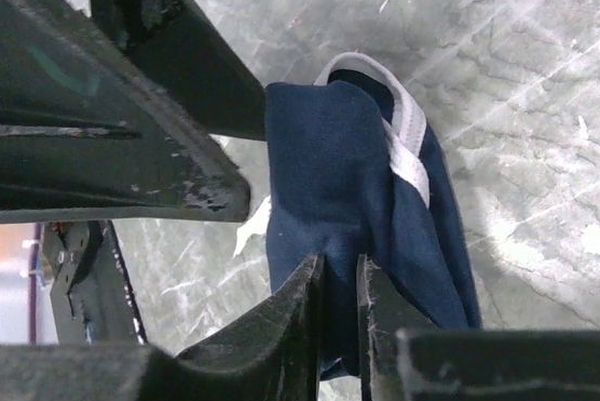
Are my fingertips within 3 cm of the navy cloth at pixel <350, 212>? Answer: Yes
